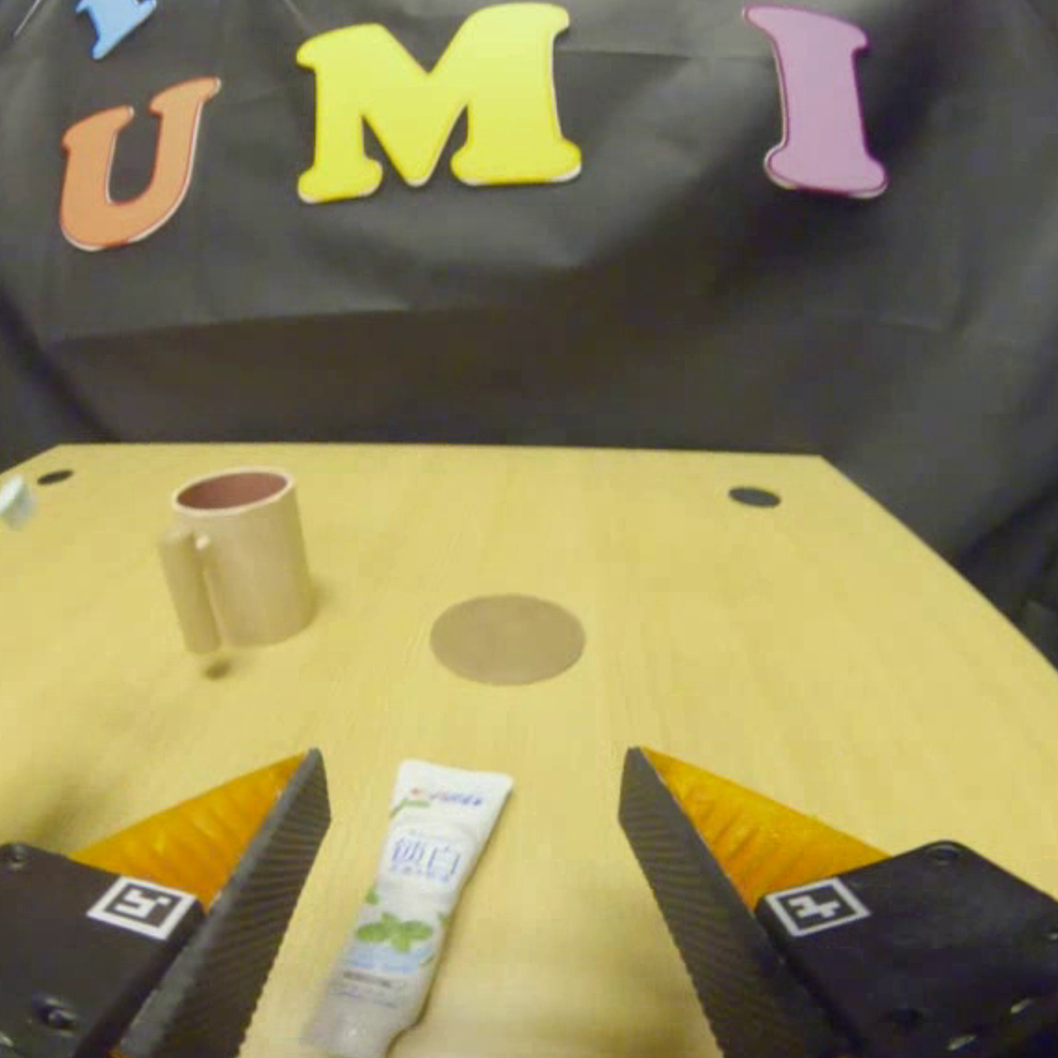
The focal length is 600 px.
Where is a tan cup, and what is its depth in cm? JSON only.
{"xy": [232, 541], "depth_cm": 34.1}
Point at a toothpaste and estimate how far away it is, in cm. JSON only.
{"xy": [448, 800], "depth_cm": 23.0}
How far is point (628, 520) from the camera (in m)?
0.530
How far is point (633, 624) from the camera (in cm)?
37.6
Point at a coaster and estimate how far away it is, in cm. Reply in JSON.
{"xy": [505, 639], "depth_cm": 36.8}
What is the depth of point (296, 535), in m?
0.375
